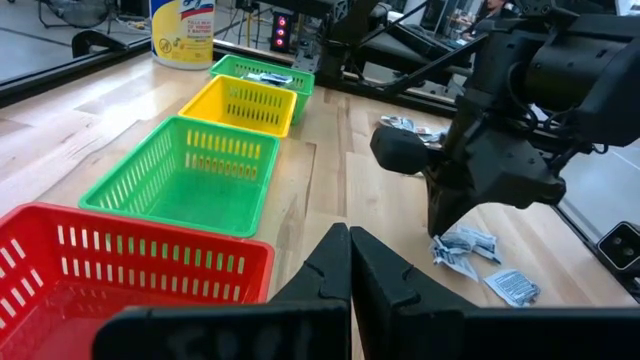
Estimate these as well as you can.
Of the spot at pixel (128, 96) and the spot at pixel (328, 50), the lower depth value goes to the spot at pixel (128, 96).
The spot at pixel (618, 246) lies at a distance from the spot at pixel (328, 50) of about 0.601 m.
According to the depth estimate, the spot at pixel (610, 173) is 2.171 m from the camera.
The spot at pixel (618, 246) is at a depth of 0.411 m.
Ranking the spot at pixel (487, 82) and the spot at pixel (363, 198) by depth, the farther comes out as the spot at pixel (363, 198).
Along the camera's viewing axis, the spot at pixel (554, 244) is 0.434 m out.
